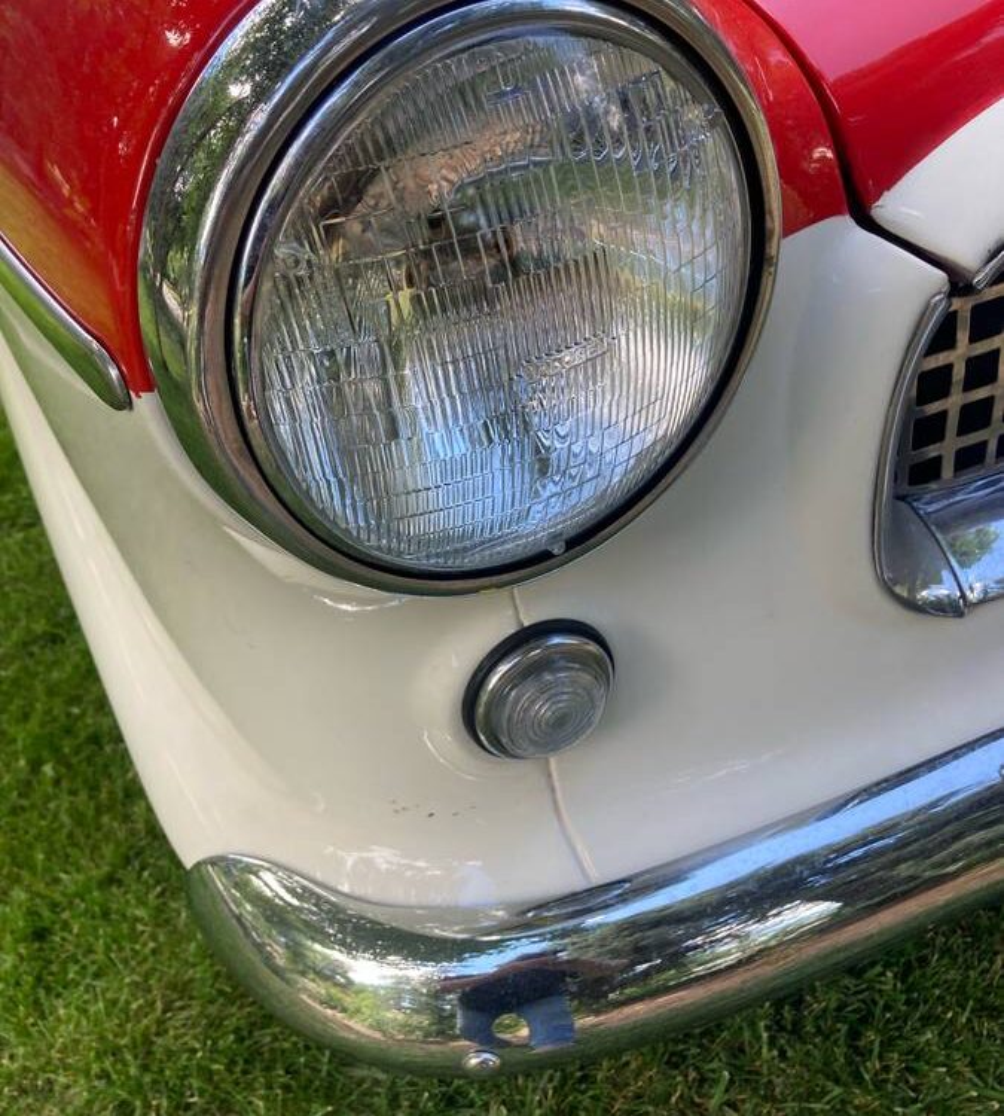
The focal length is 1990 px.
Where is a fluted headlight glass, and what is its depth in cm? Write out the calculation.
Position in the image: (493, 295)
Opposite edges: (332, 540), (662, 40)
Span in the image = sqrt((662 - 332)^2 + (540 - 40)^2) = 599 px
True span ≈ 17.3 cm
Distance = focal length * true span / span in the image = 1990 * 17.3 / 599 = 57.5 cm
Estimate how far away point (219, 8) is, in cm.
53.8
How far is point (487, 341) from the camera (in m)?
0.578
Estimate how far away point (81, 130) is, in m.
0.568
